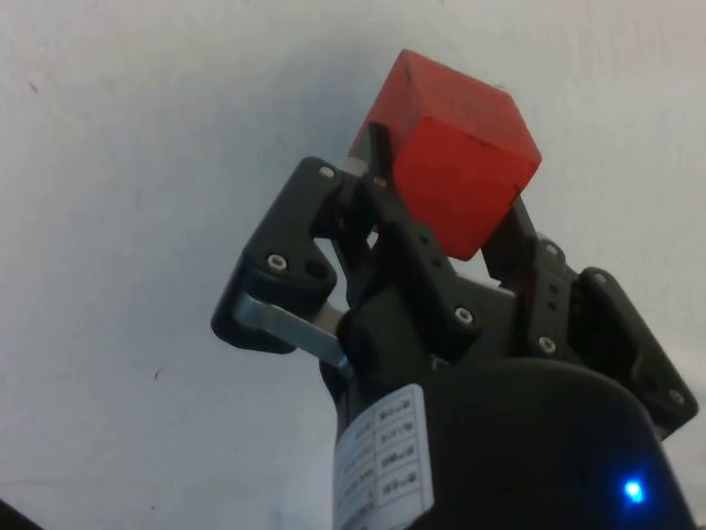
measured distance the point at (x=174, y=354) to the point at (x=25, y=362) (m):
0.111
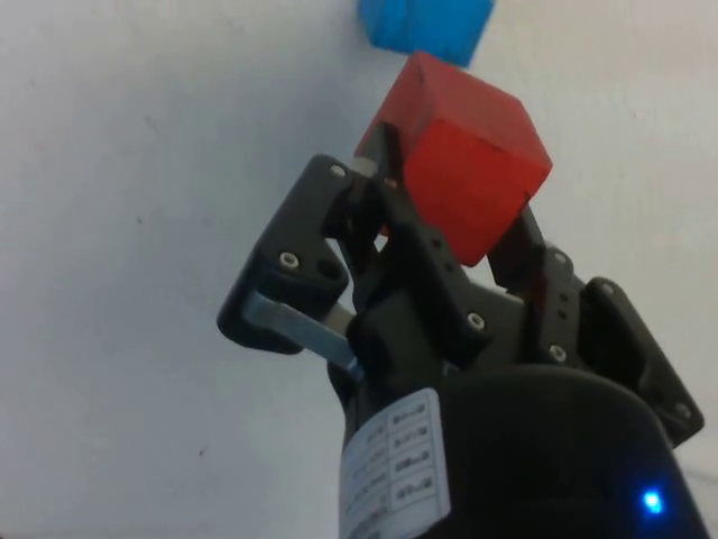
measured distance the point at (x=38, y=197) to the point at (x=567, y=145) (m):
0.312
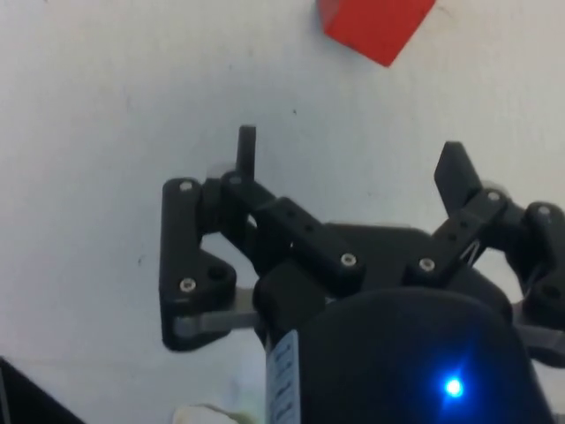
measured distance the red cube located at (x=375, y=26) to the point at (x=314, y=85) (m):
0.088
